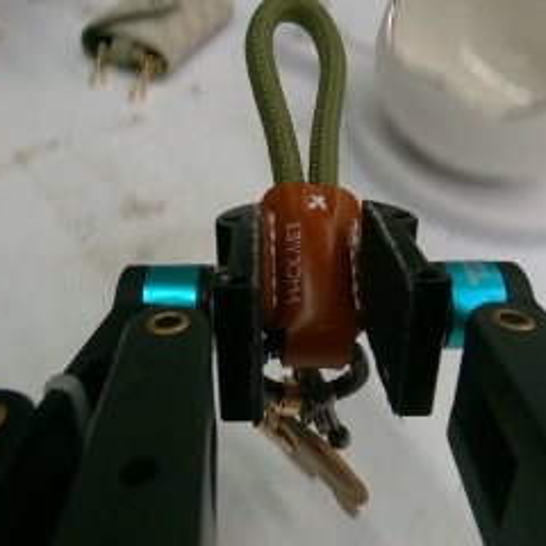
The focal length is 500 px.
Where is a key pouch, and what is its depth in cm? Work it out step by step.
Pixel: (164, 28)
Edges: (83, 37), (210, 37)
Span in the image = 210 - 83 = 127 px
Real span ~ 8.6 cm
Depth = focal length * real span / span in the image = 500 * 8.6 / 127 = 33.9 cm
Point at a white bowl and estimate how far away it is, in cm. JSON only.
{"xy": [515, 78], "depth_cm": 30.1}
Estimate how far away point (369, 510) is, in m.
0.17
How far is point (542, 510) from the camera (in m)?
0.06
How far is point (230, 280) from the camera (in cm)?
8.7
